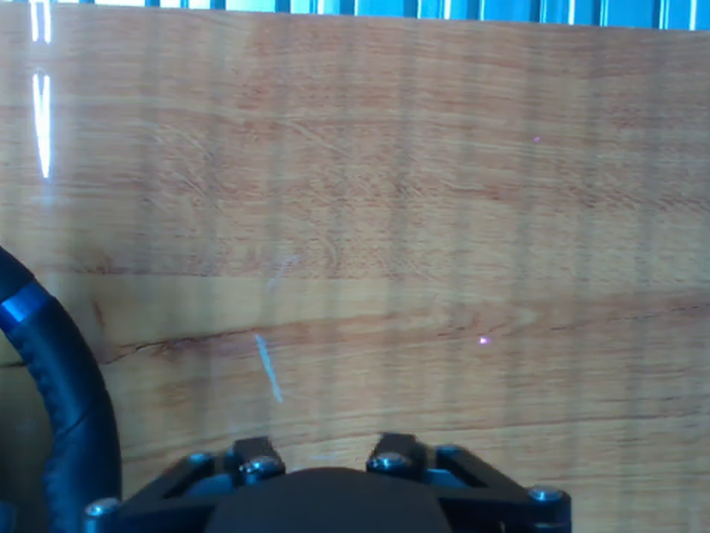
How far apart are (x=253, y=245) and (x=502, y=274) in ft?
0.521

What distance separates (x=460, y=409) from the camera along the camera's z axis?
1.408 feet

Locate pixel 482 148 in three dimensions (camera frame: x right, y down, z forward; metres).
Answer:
(0.081, -0.074, 0.424)

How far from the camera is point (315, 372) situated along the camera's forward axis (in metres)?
0.422

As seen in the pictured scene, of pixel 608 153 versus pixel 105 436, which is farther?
pixel 608 153

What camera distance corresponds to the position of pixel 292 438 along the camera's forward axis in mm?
423

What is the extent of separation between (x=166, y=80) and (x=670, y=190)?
32.5 centimetres

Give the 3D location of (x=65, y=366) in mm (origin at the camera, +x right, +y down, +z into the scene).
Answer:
(-143, 49, 328)

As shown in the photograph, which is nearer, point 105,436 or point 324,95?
point 105,436

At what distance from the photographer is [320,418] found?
424 millimetres

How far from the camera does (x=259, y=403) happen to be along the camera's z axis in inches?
16.57

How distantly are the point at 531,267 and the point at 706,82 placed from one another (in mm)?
162

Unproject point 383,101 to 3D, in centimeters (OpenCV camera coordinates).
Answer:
(1.8, -10.4, 41.9)

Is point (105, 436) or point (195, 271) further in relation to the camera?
point (195, 271)

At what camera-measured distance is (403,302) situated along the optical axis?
424 mm

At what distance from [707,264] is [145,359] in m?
0.363

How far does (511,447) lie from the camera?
43.2 cm

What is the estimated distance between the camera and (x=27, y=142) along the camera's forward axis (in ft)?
1.325

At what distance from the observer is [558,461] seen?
435 mm

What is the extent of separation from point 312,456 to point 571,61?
298 millimetres

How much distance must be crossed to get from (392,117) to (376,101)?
1.4 cm
